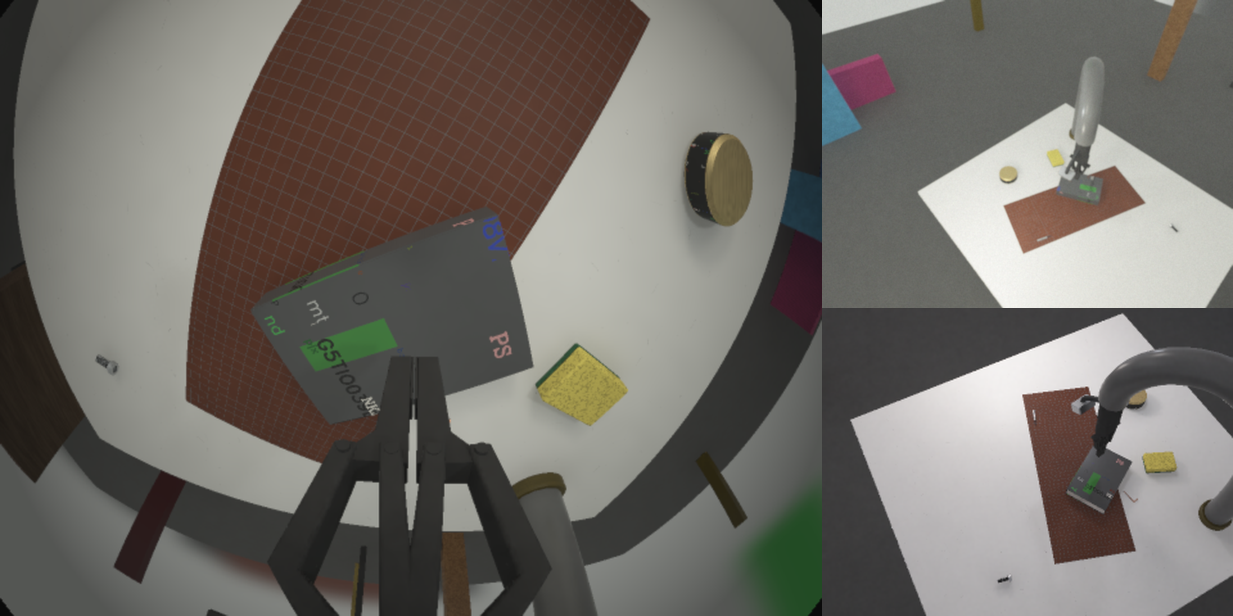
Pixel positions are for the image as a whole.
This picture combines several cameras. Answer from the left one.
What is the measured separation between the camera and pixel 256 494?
40.0 cm

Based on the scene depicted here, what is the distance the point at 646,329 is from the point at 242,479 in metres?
0.564

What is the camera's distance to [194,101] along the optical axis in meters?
0.163

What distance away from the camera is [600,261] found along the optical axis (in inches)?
8.86

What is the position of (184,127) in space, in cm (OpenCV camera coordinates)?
(-17.8, -14.2, 17.1)

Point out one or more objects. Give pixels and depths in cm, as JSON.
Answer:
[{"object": "bolt", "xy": [108, 363], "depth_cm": 26.8}, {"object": "sponge", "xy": [581, 387], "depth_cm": 25.5}, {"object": "book", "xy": [402, 312], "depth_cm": 21.1}, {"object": "can", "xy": [719, 178], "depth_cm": 15.1}]

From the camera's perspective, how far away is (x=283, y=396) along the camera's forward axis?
29.0cm

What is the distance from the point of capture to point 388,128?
7.20 inches

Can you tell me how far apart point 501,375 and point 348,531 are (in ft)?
8.445

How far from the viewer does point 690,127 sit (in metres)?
0.163

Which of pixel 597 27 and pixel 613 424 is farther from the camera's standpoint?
pixel 613 424

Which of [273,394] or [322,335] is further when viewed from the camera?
[273,394]

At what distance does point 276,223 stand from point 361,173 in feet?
0.241

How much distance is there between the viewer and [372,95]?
17.2 centimetres

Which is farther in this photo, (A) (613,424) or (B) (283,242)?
(A) (613,424)

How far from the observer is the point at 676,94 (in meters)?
0.151

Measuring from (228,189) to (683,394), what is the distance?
570 mm

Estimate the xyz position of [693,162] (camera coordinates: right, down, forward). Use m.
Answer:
(0.237, -0.123, 0.166)
